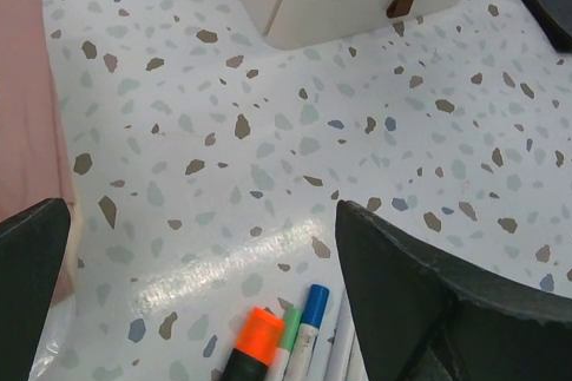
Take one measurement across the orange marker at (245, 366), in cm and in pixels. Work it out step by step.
True size ≈ 2.6 cm
Edge pixels: (229, 359), (264, 374)
Size in pixels = sqrt((264 - 229)^2 + (374 - 359)^2) = 38 px
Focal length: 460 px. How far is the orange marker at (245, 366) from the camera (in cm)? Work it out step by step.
Depth = focal length * true size / size in pixels = 460 * 2.6 / 38 = 31.5 cm
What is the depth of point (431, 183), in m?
0.425
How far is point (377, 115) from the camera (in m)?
0.449
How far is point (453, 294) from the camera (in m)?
0.076
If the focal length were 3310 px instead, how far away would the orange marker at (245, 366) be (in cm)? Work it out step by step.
Depth = focal length * true size / size in pixels = 3310 * 2.6 / 38 = 226.5 cm
